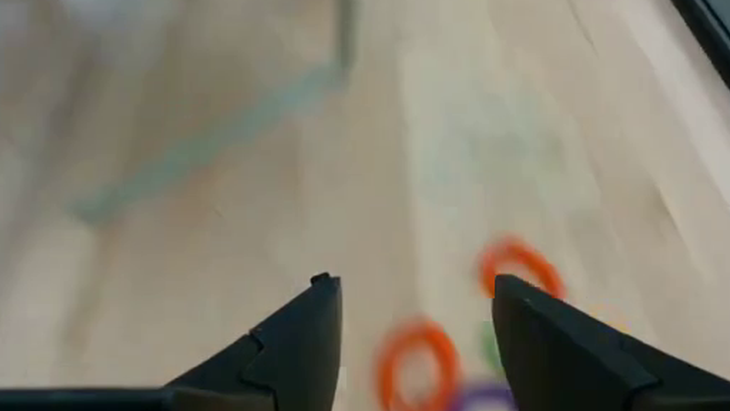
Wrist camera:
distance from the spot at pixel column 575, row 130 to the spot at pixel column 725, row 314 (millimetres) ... 163
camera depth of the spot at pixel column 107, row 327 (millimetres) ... 247
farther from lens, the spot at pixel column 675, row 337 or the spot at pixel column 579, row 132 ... spot at pixel column 579, row 132
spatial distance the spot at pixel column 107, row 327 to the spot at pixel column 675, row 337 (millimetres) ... 327
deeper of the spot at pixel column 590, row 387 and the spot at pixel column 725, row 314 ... spot at pixel column 725, row 314
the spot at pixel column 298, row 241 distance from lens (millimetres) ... 287
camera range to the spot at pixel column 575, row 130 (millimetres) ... 364
